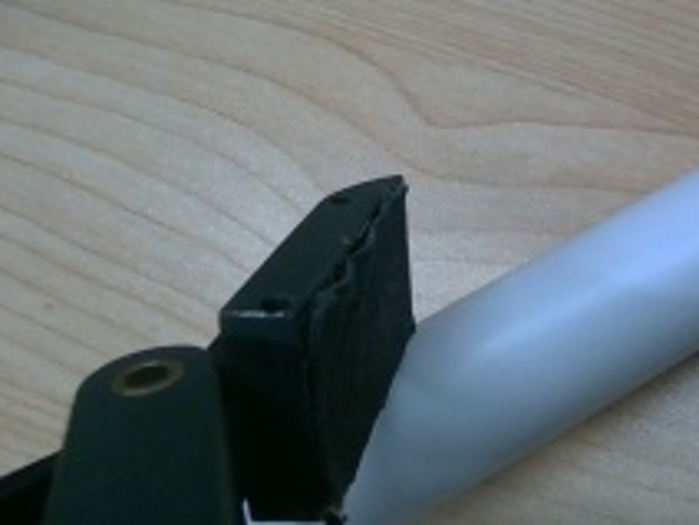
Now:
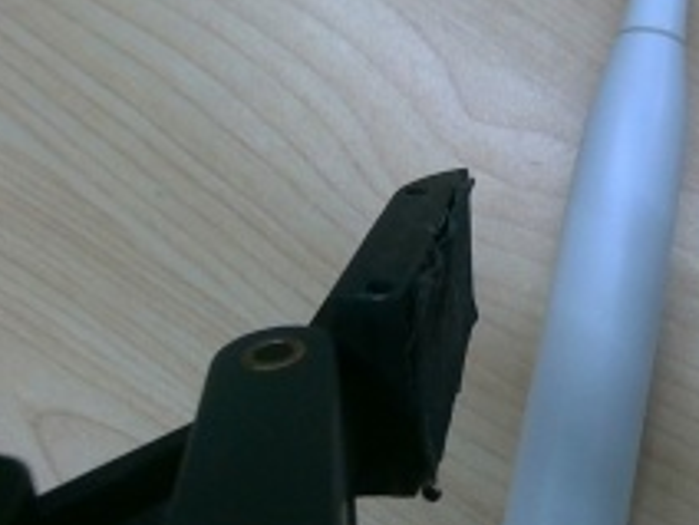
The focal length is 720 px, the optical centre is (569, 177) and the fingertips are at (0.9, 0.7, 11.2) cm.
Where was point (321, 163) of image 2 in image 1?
[254, 219]
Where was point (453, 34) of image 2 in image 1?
[395, 45]
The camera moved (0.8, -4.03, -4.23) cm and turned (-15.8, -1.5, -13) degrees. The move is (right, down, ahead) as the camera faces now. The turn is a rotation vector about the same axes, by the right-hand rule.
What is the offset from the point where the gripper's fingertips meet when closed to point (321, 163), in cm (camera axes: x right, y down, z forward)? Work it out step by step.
In image 1: (254, 219)
Lens distortion: small
With the camera's turn undone = (254, 219) rotated by (15.8, 1.5, 13) degrees = (287, -53)
Parallax in y = -53 − 163 = -216 px
Pixels from centre = -53 − 177 = -230 px
Depth = (focal length × move down − pixels from centre × move ahead) / parallax = (720 × (-4.03) − (-230) × (-4.23)) / (-216) = (-2901.6 − 972.9) / (-216) = -3874.5 / (-216) = 17.9 cm
Right of the camera = (x − centre x) × depth / focal length = (321 − 569) × 17.9 / 720 = -6.2 cm
Down from the camera = (y − centre y) × depth / focal length = (163 − 177) × 17.9 / 720 = -0.3 cm
From the fingertips = (right, down, depth) − fingertips = (-6.2, -0.3, 17.9) − (0.9, 0.7, 11.2) = (-7.1, -1.0, 6.7) cm
Is that point where the fingertips would close? no
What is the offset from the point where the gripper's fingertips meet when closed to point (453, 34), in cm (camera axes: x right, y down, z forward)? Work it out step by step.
In image 1: (395, 45)
Lens distortion: small
With the camera's turn undone = (395, 45) rotated by (15.8, 1.5, 13) degrees = (459, -213)
Parallax in y = -213 − 34 = -247 px
Pixels from centre = -213 − 177 = -390 px
Depth = (focal length × move down − pixels from centre × move ahead) / parallax = (720 × (-4.03) − (-390) × (-4.23)) / (-247) = (-2901.6 − 1649.7) / (-247) = -4551.3 / (-247) = 18.4 cm
Right of the camera = (x − centre x) × depth / focal length = (453 − 569) × 18.4 / 720 = -3.0 cm
Down from the camera = (y − centre y) × depth / focal length = (34 − 177) × 18.4 / 720 = -3.7 cm
From the fingertips = (right, down, depth) − fingertips = (-3.0, -3.7, 18.4) − (0.9, 0.7, 11.2) = (-3.9, -4.4, 7.2) cm
Is that point where the fingertips would close? no
